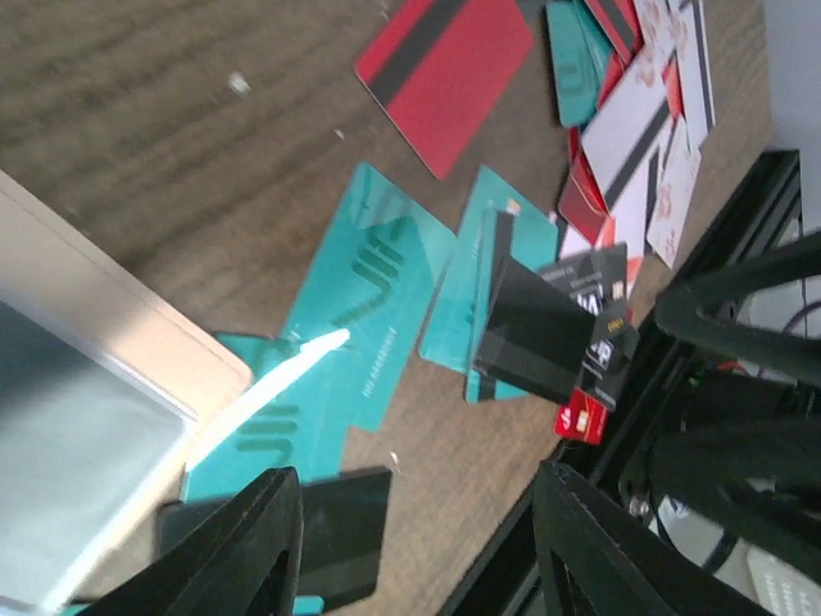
Operator: Suppose the image is cut down the middle and the two halves trade places. Would the black card at column 536, row 334 then sit in the right-hand half?
Robot: no
Operator: Reading the image line by line, starting at the top like a page of text, which of the red credit card at column 440, row 64 or the black card at column 536, row 334 comes later?
Robot: the black card
Operator: In the camera view, which side of the black card at column 536, row 334, right or left, faces away from the gripper?
Robot: right
